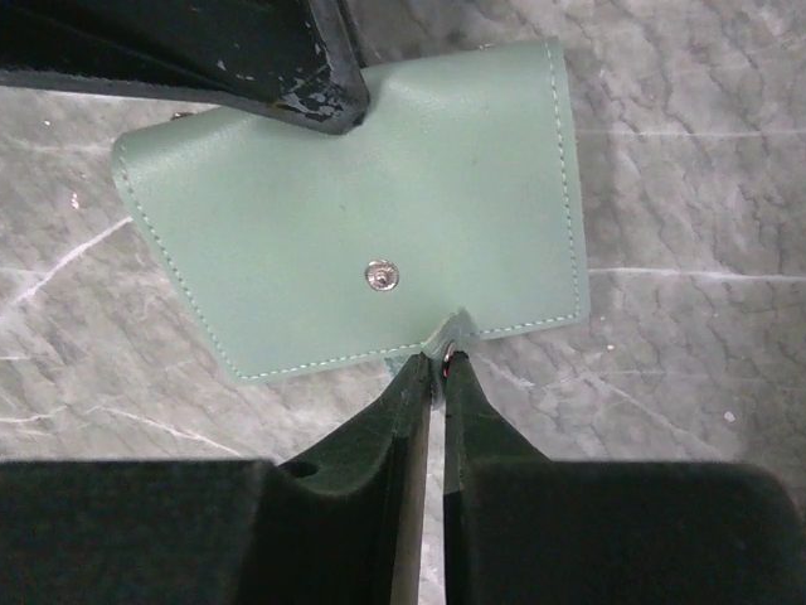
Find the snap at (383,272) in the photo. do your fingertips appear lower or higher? The fingertips are lower in the photo.
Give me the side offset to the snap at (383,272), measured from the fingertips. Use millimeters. Measured sideways from the fingers, the position of the snap at (383,272) is 14 millimeters left.
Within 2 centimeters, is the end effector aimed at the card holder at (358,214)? No
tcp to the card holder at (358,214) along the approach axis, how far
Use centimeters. Only counting the approach direction, the card holder at (358,214) is forward of the fingertip plane by 2.1 centimeters.
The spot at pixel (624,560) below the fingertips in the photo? Yes.
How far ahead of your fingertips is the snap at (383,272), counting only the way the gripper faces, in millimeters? Projected onto the approach axis, the distance from the fingertips to the snap at (383,272) comes to 15 millimeters.
